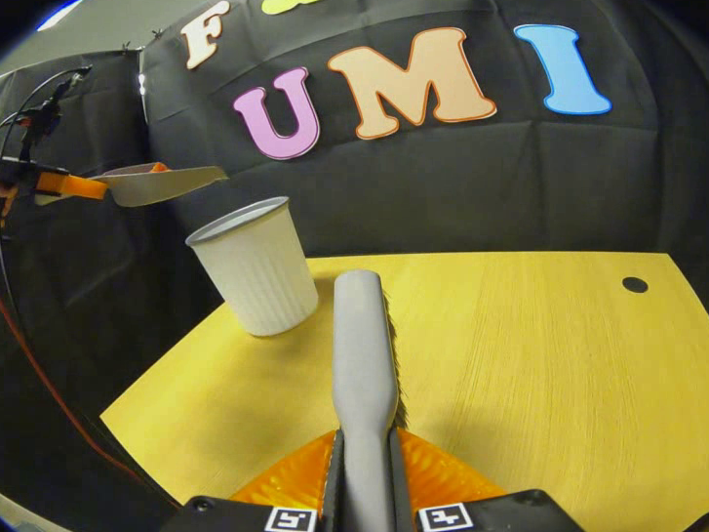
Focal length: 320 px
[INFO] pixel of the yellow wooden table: <538, 368>
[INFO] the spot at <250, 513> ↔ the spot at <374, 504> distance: 4.8cm
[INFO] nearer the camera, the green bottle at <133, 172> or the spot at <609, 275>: not in the image
